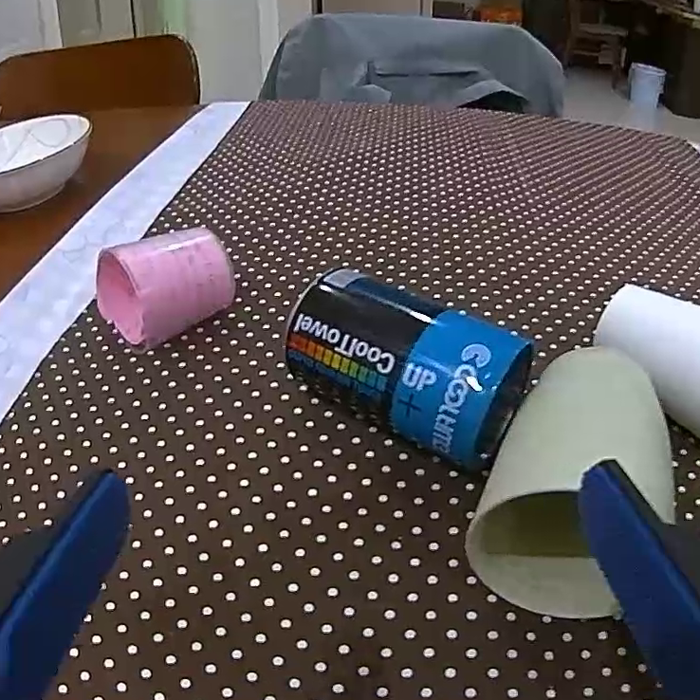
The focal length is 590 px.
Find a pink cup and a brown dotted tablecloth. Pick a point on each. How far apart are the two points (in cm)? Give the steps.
Pink cup: at (162, 300), depth: about 29.0 cm
Brown dotted tablecloth: at (347, 207), depth: about 44.1 cm
Difference across the image: about 11.9 cm
Depth difference = 44.1 - 29.0 = 15.1 cm
Straight-line distance = sqrt(difference across the image^2 + depth difference^2) = sqrt(11.9^2 + 15.1^2) = 19.2 cm
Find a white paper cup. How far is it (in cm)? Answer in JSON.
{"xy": [679, 373], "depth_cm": 25.1}
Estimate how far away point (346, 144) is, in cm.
55.3
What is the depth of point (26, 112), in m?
0.849
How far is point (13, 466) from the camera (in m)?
0.235
